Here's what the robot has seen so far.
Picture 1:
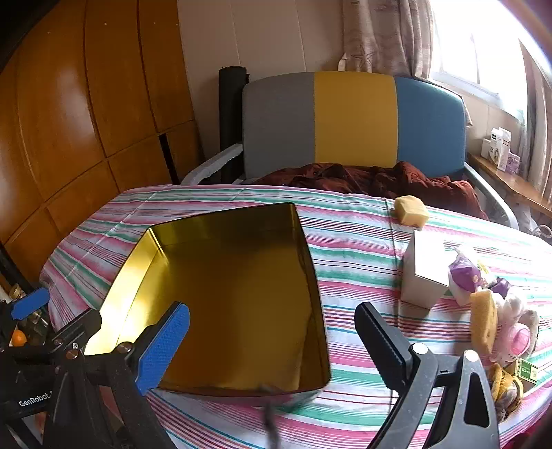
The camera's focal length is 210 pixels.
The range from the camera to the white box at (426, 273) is 185 mm.
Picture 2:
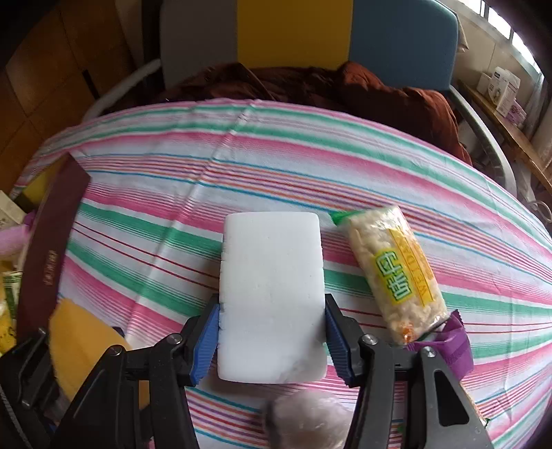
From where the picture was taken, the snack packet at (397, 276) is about 127 mm away.
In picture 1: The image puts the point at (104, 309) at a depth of 187 mm.
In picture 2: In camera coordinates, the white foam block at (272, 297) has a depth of 103 mm.
